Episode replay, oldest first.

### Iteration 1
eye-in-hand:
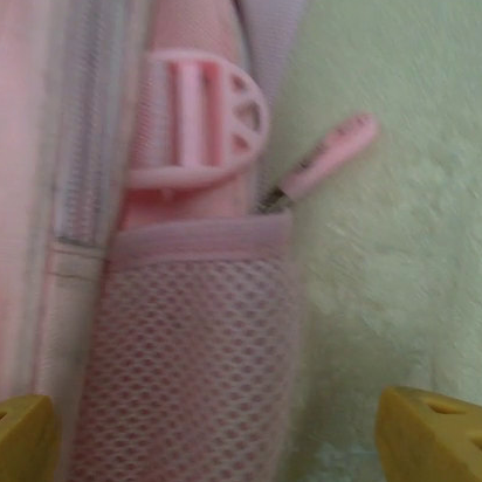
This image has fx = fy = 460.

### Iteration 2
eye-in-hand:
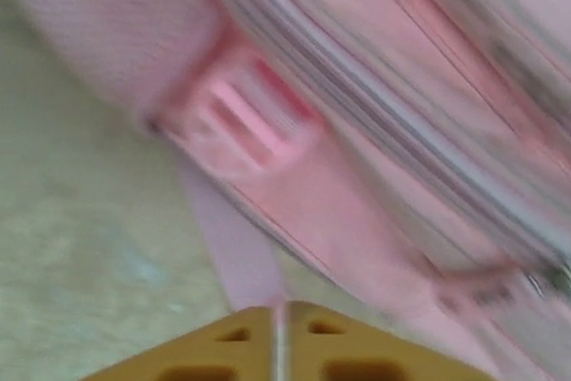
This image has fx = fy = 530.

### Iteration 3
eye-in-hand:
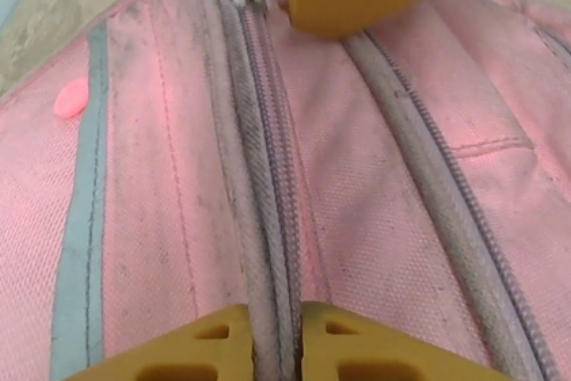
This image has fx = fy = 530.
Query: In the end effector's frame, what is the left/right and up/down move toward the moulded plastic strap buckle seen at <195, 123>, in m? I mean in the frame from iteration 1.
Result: Left: 0.004 m and up: 0.049 m
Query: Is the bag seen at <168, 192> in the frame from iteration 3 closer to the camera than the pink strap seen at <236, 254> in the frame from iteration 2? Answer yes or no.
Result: Yes
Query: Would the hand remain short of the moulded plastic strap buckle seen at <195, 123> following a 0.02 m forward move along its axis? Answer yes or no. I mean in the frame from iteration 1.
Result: Yes
